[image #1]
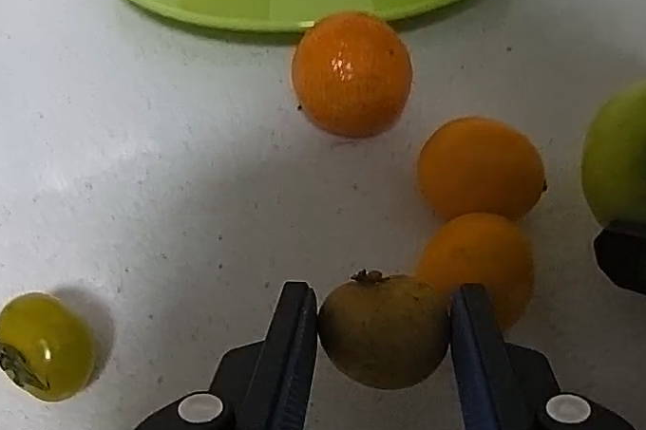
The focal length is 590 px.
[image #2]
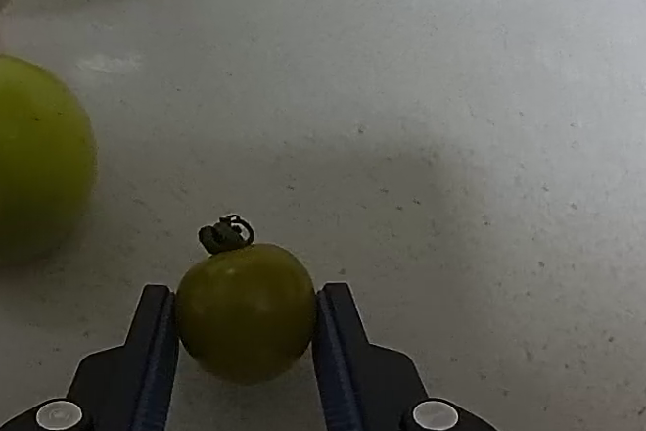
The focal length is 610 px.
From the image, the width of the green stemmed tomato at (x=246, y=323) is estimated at 1.1 in.
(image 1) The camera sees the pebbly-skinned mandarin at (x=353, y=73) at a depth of 7.1 in.
